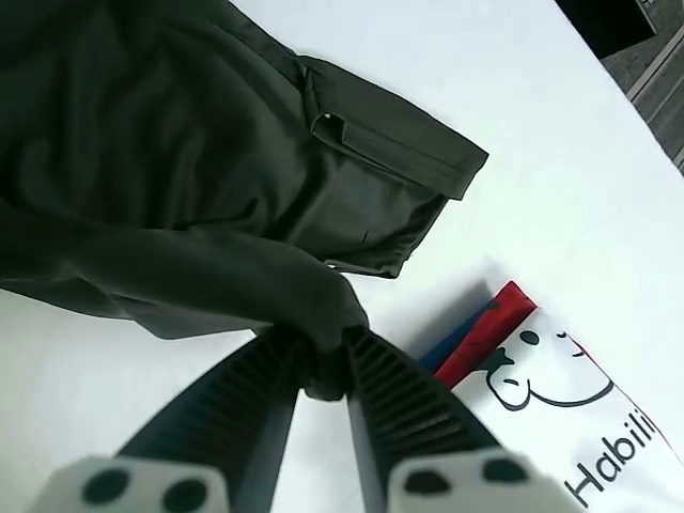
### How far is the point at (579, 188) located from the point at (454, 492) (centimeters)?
About 33.9 centimeters, straight-line.

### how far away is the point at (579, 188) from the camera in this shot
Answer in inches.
Roughly 14.2 inches.

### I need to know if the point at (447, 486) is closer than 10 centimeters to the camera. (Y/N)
Y.

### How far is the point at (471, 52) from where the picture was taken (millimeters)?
The point at (471, 52) sits about 339 millimeters away.

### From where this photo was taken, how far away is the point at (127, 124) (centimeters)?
The camera is 25.7 centimeters from the point at (127, 124).

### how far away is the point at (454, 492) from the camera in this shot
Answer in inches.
The camera is 2.8 inches from the point at (454, 492).

